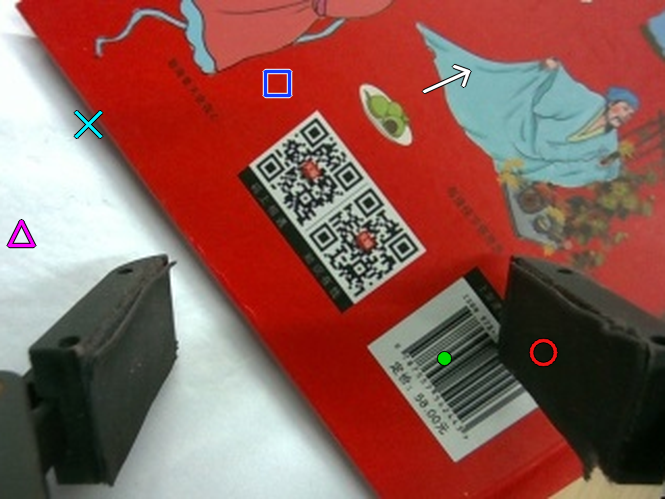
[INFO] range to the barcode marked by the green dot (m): 0.105
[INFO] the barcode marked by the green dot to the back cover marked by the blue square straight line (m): 0.073
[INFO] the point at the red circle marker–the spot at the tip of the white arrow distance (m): 0.063
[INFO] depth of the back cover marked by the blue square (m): 0.103
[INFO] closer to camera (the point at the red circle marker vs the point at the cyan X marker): point at the red circle marker
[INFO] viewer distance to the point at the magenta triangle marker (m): 0.101
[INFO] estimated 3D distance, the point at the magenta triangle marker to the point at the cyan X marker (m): 0.035
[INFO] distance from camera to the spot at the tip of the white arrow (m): 0.105
